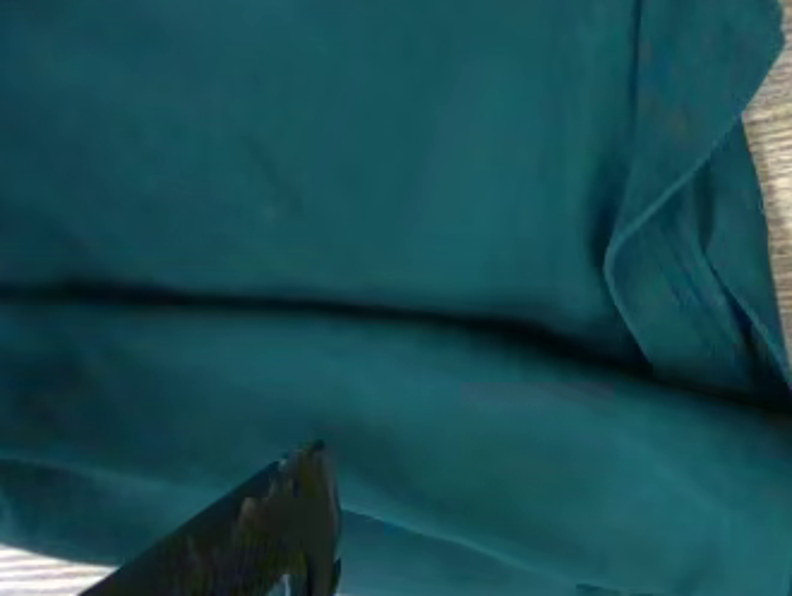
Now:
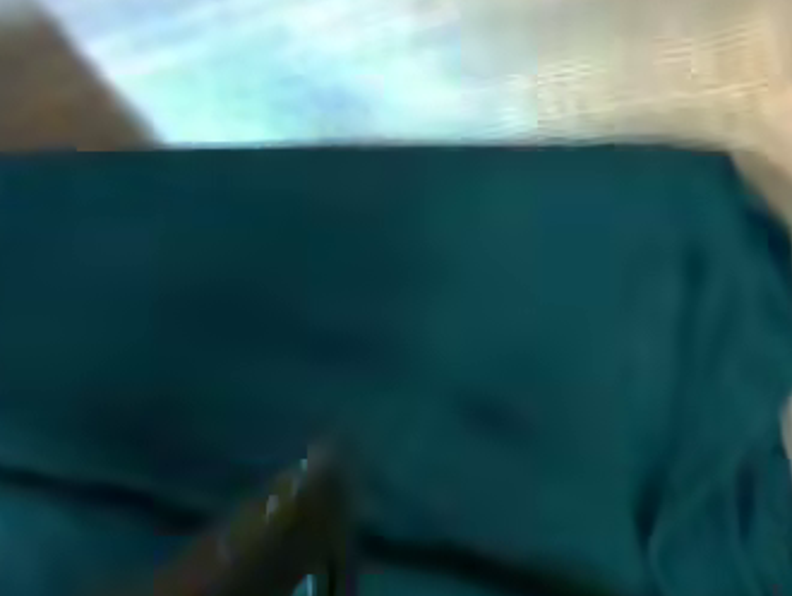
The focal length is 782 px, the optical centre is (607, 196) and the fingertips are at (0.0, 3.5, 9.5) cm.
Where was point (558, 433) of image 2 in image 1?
[498, 157]
